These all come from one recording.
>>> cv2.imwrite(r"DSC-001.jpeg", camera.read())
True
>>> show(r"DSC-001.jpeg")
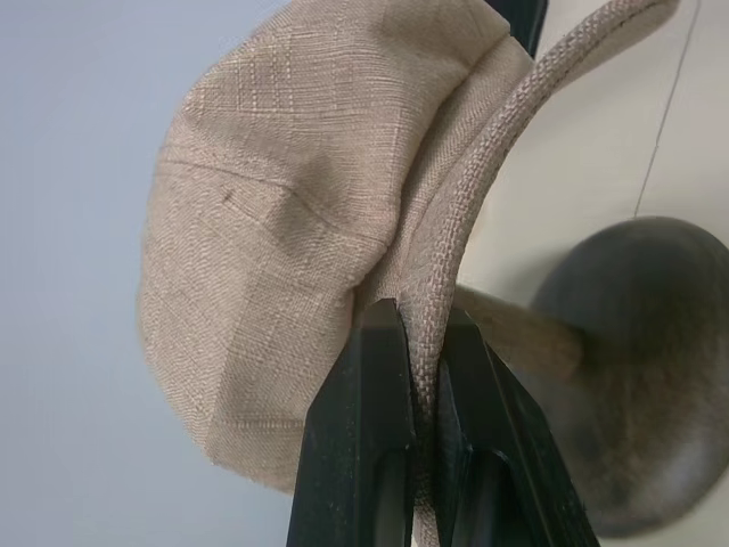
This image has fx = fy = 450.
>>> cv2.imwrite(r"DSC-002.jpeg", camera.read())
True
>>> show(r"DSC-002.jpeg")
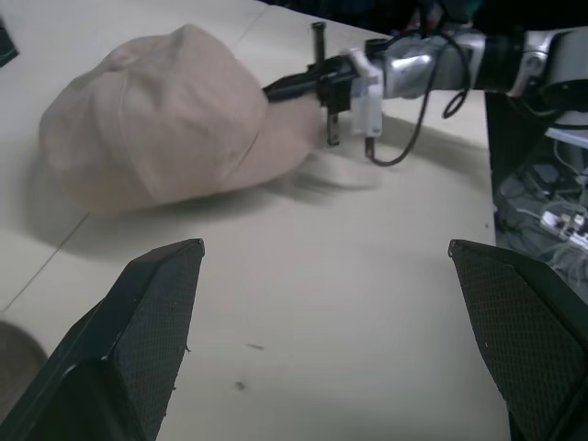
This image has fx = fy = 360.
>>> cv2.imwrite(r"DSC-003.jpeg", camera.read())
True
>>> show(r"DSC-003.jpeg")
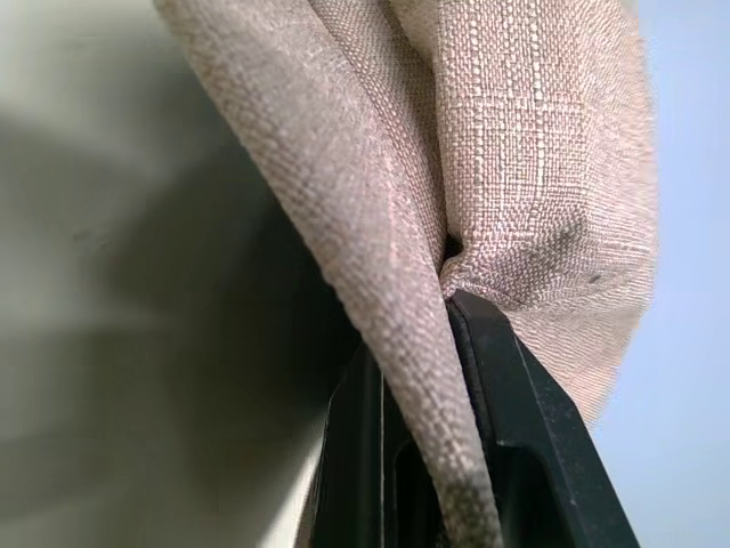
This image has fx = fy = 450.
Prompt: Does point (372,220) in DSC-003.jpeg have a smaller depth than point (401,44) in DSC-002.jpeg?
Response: yes

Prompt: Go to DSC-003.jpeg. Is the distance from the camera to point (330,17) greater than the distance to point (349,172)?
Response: yes

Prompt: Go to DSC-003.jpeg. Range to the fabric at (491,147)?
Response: approximately 8.2 centimeters

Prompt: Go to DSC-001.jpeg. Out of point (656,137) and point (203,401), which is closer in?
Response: point (203,401)

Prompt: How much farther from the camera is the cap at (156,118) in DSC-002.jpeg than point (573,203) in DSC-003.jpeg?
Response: 21.4 centimeters

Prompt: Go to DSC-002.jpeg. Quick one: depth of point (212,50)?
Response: approximately 34.4 centimeters

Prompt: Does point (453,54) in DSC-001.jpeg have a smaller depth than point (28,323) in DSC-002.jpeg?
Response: yes

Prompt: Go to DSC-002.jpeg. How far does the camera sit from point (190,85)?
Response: approximately 31.6 centimeters

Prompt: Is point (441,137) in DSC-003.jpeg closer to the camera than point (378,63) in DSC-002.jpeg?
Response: yes

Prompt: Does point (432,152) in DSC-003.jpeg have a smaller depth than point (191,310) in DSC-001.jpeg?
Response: yes

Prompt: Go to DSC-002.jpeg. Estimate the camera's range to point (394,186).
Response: approximately 41.5 centimeters

